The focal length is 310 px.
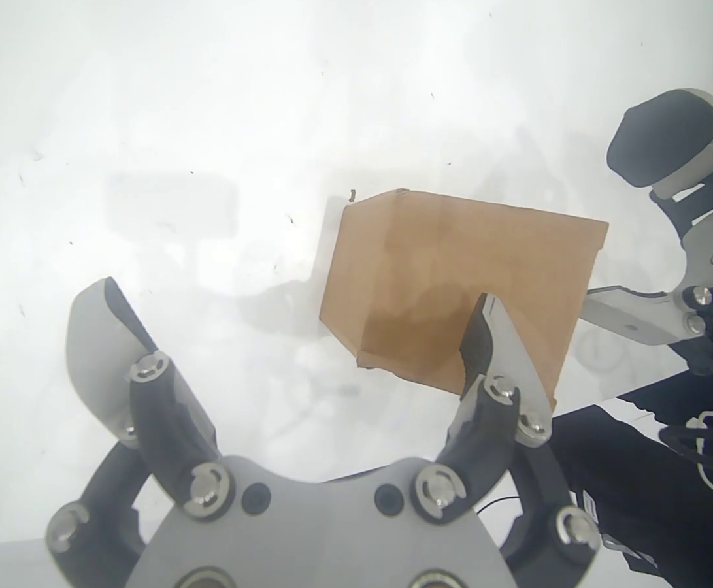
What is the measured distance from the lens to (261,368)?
0.206m

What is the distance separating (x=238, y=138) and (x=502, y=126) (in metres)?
0.191

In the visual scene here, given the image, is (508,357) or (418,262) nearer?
(508,357)

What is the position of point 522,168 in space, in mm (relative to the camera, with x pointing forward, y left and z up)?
(247, -128, 97)

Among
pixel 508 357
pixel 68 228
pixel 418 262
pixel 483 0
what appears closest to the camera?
pixel 508 357

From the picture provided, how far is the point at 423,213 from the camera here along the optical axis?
0.431ft

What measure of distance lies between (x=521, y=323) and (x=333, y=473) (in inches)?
7.33

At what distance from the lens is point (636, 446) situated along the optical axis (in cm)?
67.7

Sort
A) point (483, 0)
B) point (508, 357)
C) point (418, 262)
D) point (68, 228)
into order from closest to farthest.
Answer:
point (508, 357) → point (418, 262) → point (68, 228) → point (483, 0)

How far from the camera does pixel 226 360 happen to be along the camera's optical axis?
198 mm

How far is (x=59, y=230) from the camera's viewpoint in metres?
0.154

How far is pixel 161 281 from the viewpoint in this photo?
0.580 ft

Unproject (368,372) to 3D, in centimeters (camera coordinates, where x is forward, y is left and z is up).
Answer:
(23.4, -0.8, -5.7)

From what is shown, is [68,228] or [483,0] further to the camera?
[483,0]

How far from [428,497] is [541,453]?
4.0 centimetres

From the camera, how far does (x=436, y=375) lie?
0.141 m

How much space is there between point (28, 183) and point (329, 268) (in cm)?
18.1

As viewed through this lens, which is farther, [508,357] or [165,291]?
[165,291]

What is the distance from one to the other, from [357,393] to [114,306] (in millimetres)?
183

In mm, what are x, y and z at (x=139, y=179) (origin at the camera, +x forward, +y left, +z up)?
(164, 125, 66)

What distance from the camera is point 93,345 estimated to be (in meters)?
0.070

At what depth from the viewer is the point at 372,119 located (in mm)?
202

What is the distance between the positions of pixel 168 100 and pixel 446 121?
180 mm
